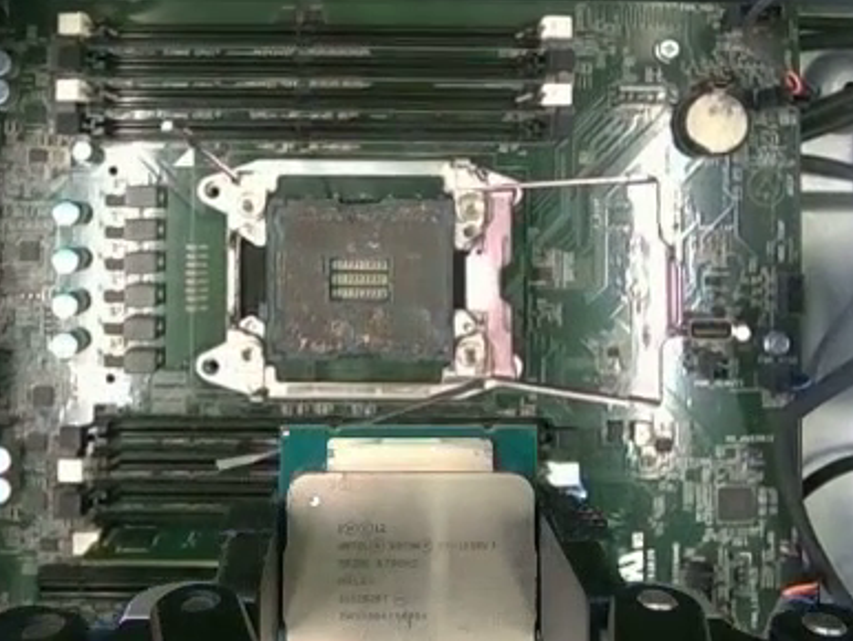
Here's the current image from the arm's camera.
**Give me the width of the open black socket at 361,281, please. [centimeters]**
About 7.0 cm.

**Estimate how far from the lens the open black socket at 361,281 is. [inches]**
About 10.9 in.

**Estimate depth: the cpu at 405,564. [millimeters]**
About 144 mm.

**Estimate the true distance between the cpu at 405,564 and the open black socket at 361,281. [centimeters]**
About 13.9 cm.

